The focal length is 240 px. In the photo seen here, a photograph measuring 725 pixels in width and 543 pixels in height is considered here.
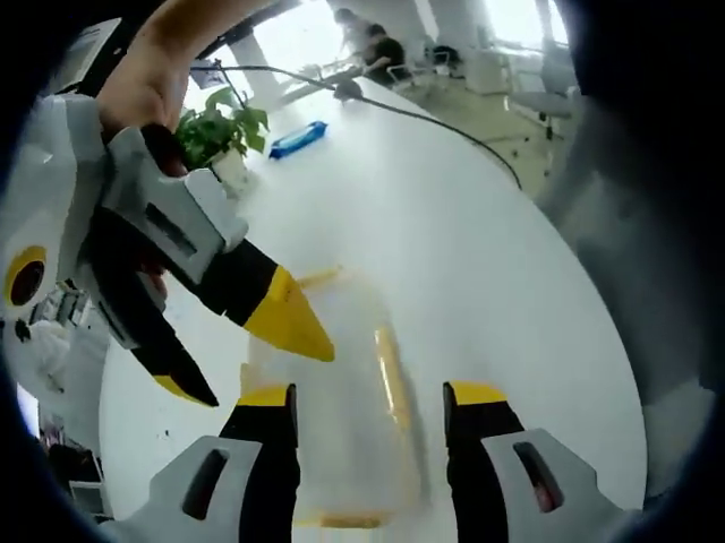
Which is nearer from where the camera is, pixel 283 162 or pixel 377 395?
pixel 377 395

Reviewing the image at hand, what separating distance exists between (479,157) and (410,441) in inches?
15.84

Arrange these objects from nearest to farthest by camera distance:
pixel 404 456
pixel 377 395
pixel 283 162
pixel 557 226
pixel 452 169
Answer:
pixel 404 456, pixel 377 395, pixel 557 226, pixel 452 169, pixel 283 162

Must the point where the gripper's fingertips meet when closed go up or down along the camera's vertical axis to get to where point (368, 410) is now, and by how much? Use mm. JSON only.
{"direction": "down", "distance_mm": 71}

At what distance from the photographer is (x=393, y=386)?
190 mm

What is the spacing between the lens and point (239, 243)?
8.4cm

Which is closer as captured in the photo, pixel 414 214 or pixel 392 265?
pixel 392 265

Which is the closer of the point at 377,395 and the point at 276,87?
the point at 377,395

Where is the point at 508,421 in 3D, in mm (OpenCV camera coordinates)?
(50, 54, 62)

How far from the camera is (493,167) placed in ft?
1.029

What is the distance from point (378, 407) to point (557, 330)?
0.583ft

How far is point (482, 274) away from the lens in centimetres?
22.5

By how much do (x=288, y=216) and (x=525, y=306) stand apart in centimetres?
37.1

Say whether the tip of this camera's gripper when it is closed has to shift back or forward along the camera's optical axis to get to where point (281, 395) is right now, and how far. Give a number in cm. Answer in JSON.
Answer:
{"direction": "back", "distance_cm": 3.5}

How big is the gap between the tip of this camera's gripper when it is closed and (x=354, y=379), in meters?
0.094

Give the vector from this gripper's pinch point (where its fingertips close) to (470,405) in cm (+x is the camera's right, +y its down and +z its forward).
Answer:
(4.3, 0.3, -4.6)

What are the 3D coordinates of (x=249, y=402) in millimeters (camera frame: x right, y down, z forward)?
(-50, 55, 81)

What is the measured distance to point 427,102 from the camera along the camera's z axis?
2.323 metres

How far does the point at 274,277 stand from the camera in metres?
0.092

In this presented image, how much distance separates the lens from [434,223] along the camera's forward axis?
0.282 metres

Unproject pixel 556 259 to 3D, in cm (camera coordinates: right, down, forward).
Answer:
(20.4, -1.2, 20.3)

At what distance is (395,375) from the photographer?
0.643 feet

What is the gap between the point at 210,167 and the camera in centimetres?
42.6

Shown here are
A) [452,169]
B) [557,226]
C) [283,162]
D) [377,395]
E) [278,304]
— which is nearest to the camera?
[278,304]

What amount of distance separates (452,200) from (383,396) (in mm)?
249

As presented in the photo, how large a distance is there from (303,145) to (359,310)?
20.92 inches

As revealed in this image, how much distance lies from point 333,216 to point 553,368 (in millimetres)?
335
